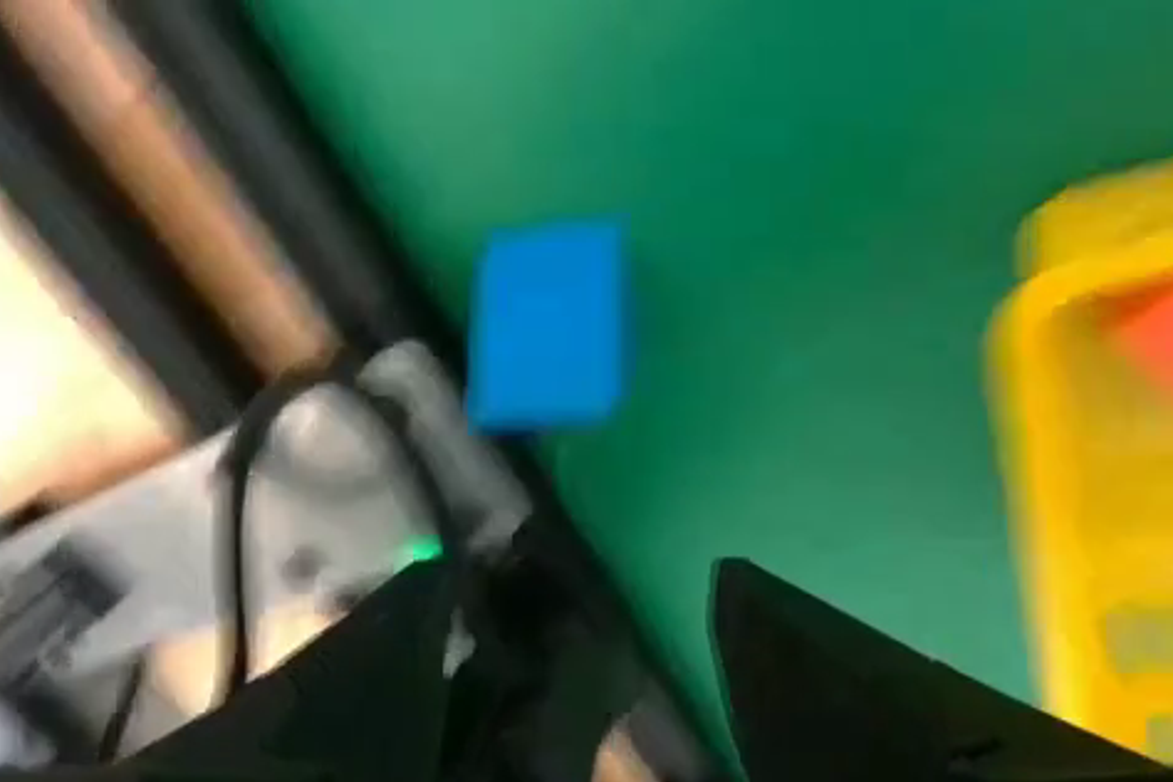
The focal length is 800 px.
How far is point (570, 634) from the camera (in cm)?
17.8
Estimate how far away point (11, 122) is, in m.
0.148
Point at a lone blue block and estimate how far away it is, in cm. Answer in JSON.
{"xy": [545, 322], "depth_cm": 15.2}
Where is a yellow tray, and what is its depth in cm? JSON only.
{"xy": [1171, 471], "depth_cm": 13.7}
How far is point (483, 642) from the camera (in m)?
0.169
